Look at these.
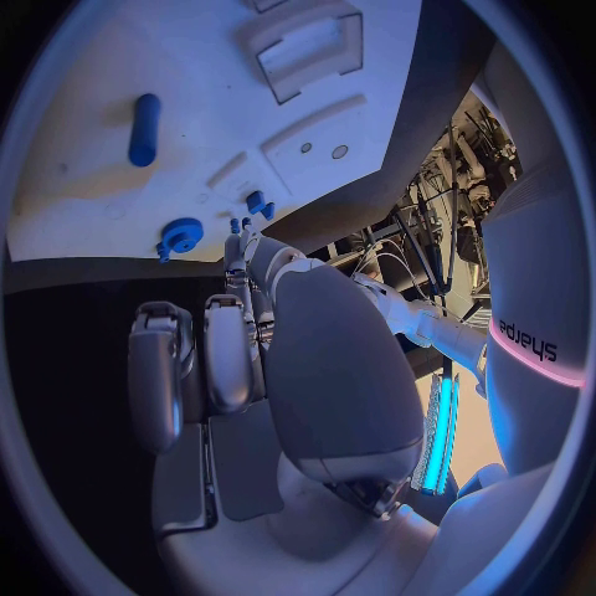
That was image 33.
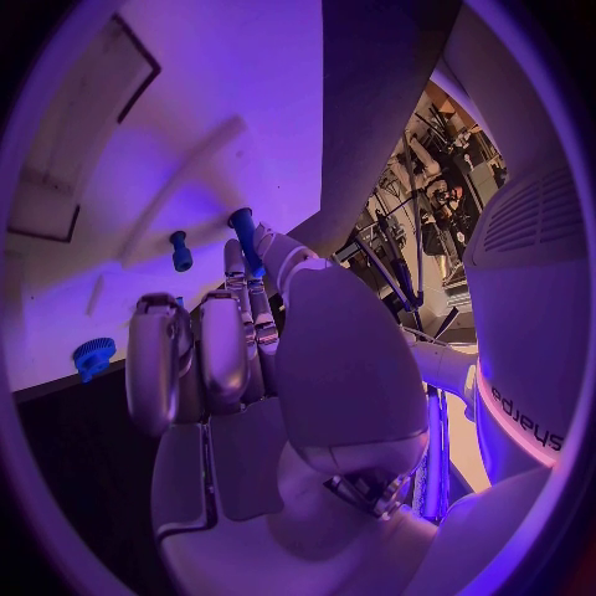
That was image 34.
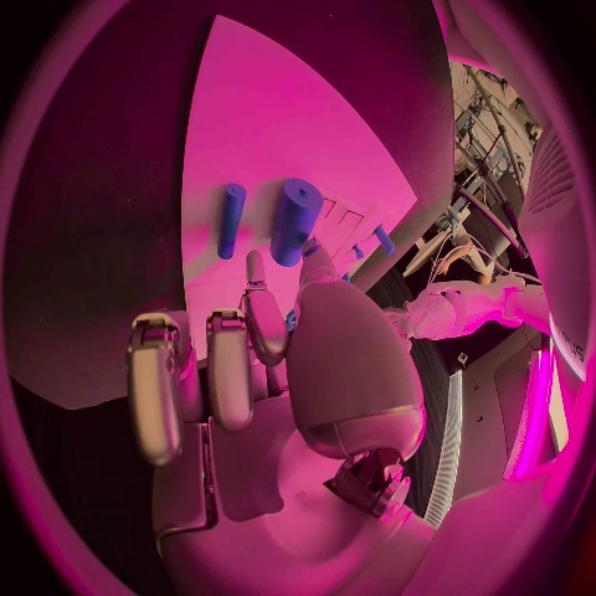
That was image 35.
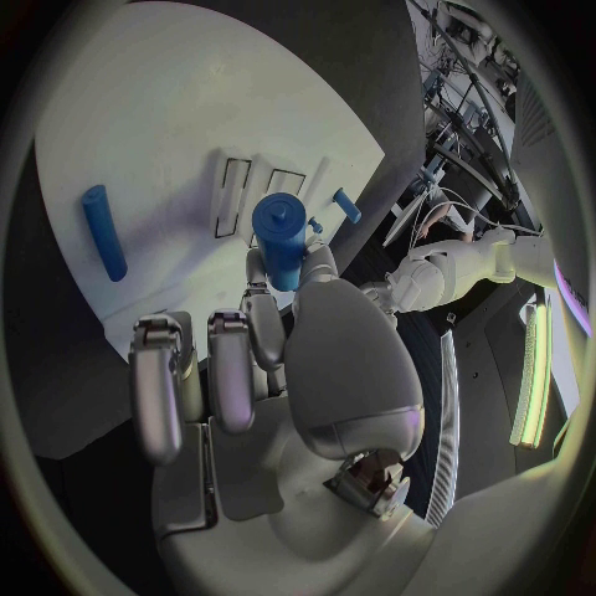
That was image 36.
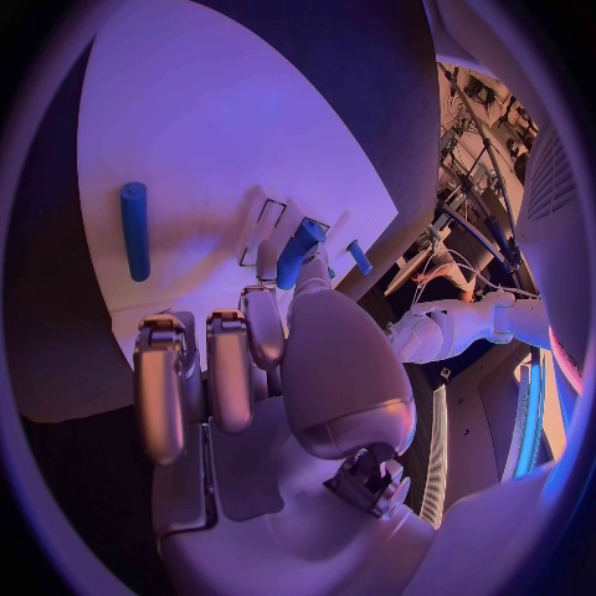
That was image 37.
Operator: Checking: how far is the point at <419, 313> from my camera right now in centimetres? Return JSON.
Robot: {"estimate_cm": 32.0}
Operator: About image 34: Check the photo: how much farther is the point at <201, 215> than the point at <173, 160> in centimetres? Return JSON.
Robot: {"estimate_cm": 4.0}
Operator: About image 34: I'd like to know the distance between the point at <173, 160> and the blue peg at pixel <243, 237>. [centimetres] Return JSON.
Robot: {"estimate_cm": 6.8}
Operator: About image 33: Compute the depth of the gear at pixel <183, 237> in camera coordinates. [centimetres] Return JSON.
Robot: {"estimate_cm": 18.9}
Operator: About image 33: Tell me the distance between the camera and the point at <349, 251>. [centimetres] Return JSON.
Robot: {"estimate_cm": 175.3}
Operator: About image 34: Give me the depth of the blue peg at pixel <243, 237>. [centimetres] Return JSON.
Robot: {"estimate_cm": 12.0}
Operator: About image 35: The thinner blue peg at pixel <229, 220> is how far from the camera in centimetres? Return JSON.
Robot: {"estimate_cm": 10.5}
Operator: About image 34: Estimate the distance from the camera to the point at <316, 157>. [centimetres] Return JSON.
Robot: {"estimate_cm": 12.3}
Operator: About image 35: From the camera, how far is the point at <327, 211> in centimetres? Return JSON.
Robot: {"estimate_cm": 15.5}
